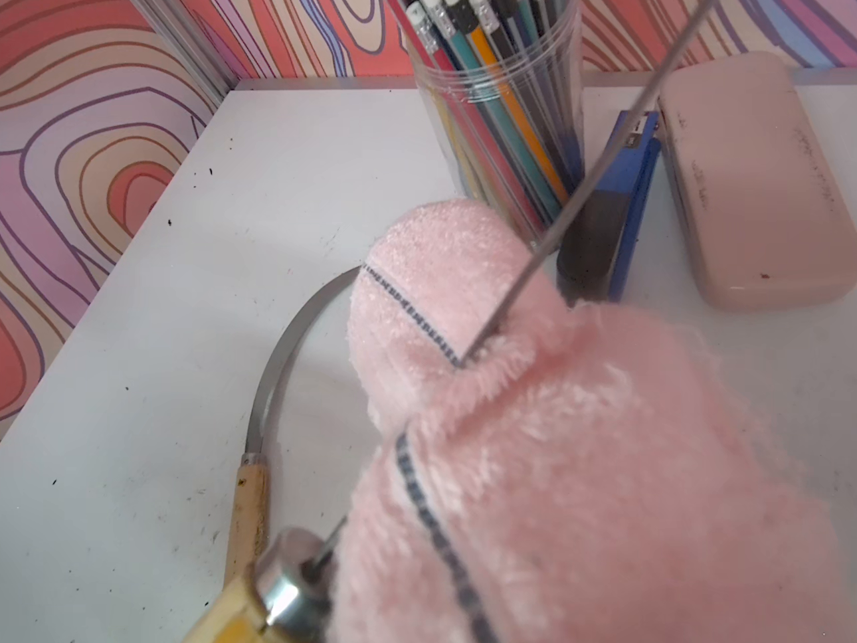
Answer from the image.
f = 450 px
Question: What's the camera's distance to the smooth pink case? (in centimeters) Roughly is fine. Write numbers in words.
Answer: Twenty-six centimetres

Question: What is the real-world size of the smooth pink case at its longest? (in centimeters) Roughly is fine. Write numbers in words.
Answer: Sixteen centimetres

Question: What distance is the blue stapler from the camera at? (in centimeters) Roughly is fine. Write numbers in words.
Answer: Twenty-six centimetres

